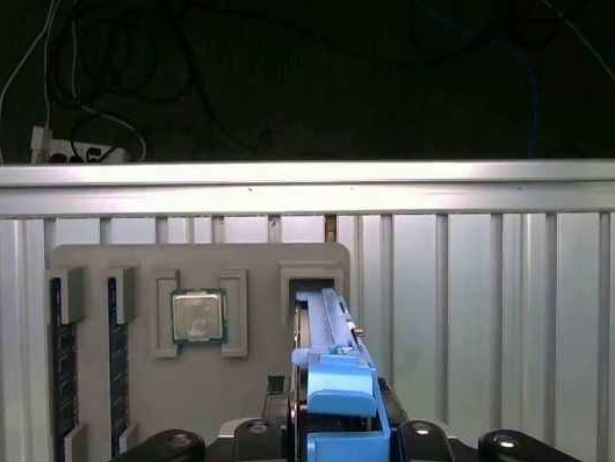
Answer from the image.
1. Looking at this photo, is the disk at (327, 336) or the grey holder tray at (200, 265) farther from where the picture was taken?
the grey holder tray
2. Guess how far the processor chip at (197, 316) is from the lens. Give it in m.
about 0.307 meters
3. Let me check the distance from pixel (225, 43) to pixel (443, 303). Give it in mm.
about 1005 millimeters
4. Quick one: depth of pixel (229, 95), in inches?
about 45.0 inches
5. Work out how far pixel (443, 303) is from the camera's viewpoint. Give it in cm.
about 33.3 centimeters
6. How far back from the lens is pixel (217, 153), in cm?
about 115.0 centimeters
